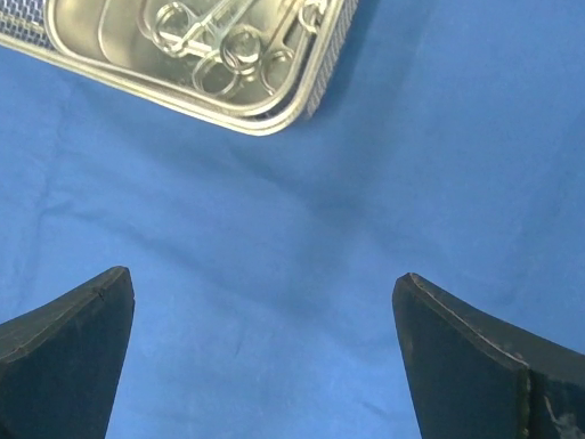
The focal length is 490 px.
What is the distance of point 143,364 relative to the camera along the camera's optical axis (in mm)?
329

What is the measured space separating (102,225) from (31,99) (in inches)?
4.07

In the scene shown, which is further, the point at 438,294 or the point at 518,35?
the point at 518,35

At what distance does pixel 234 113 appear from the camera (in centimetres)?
25.0

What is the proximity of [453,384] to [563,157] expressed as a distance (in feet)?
0.713

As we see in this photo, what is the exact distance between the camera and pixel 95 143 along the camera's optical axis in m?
0.330

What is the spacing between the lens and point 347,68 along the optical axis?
11.63 inches

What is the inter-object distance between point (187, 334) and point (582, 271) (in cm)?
23.7

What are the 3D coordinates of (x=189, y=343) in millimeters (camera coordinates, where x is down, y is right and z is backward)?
(82, -68, -322)

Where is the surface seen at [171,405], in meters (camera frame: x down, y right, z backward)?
(0.125, -0.081, -0.326)

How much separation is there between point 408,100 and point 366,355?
0.153 m

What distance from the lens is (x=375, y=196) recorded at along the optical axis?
29.5cm

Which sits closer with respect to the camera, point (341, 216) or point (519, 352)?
point (519, 352)

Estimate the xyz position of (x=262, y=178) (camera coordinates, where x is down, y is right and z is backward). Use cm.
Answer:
(-2.6, -1.9, -30.8)

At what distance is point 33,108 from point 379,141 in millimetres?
239

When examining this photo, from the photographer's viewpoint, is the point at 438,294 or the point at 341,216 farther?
the point at 341,216

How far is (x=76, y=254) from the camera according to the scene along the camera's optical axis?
0.336 meters

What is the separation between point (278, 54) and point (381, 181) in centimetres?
9.8

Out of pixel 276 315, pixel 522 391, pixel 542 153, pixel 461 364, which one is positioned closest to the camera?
pixel 522 391

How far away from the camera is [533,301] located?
28.1 cm

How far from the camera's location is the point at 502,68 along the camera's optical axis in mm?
279

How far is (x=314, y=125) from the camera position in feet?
0.987

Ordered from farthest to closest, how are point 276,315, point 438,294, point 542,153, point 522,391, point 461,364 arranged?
point 276,315, point 542,153, point 438,294, point 461,364, point 522,391
